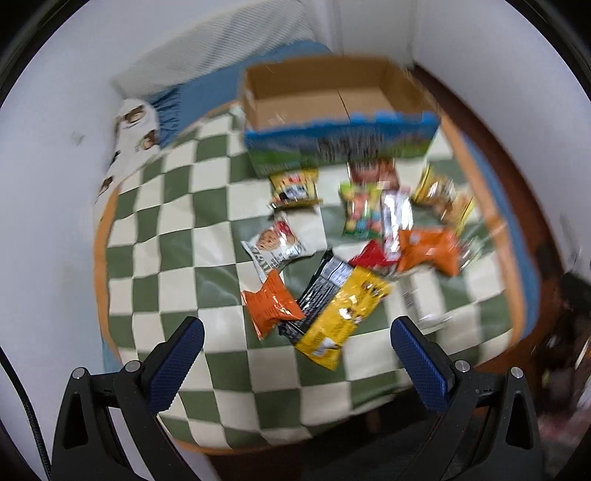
Which is farther out, the spot at pixel (465, 116) or the spot at pixel (354, 73)? Reply in plain English.
Answer:
That would be the spot at pixel (465, 116).
Do you think the spot at pixel (480, 184) or the spot at pixel (424, 364) is closer to the camera? Reply in plain English.
Answer:
That would be the spot at pixel (424, 364).
distance from the spot at pixel (480, 184) to the spot at pixel (465, 152)? Reply in plain English.
Answer:
About 7.4 cm.
What distance separates the spot at pixel (483, 263) from the camera? Reply in plain English.
Answer:
The spot at pixel (483, 263) sits about 28.5 cm away.
If I'm looking through this camera, how far away is the spot at pixel (248, 220)? Reply in plain English.
Answer:
34.7 cm or so.
From the camera's point of view, is the spot at pixel (465, 152) more than 60 cm away?
Answer:
No
